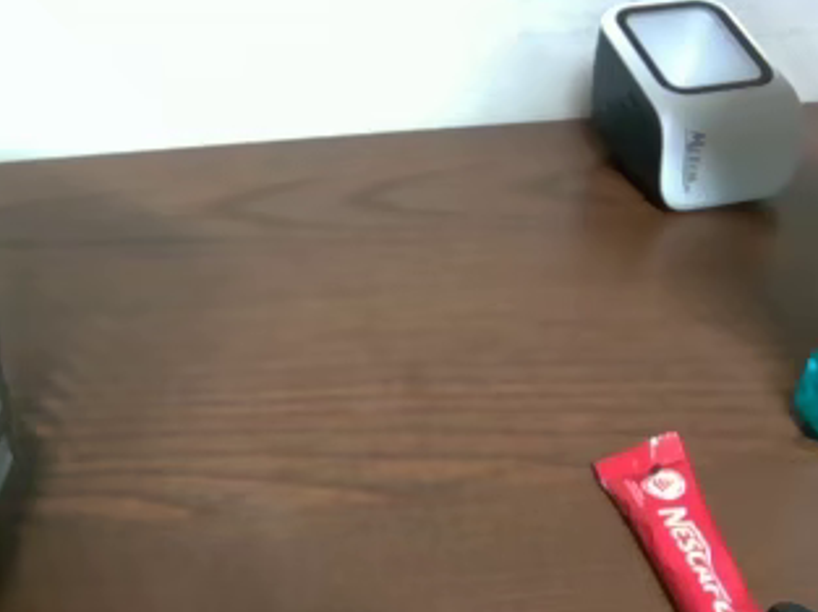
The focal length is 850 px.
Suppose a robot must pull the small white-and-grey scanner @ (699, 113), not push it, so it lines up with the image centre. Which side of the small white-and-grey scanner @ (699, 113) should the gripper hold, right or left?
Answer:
left
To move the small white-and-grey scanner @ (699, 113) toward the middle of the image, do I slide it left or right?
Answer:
left
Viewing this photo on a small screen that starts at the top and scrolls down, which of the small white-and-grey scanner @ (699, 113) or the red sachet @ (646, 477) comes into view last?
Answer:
the red sachet
